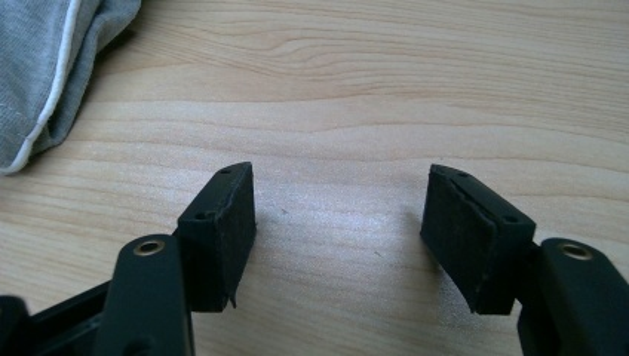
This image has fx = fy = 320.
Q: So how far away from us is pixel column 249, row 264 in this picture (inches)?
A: 4.0
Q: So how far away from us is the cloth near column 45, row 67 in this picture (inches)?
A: 4.6
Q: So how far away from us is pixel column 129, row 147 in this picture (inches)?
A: 4.8
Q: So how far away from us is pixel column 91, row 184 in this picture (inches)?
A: 4.5
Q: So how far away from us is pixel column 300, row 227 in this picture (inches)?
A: 4.2
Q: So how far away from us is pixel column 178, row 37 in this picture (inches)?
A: 6.0
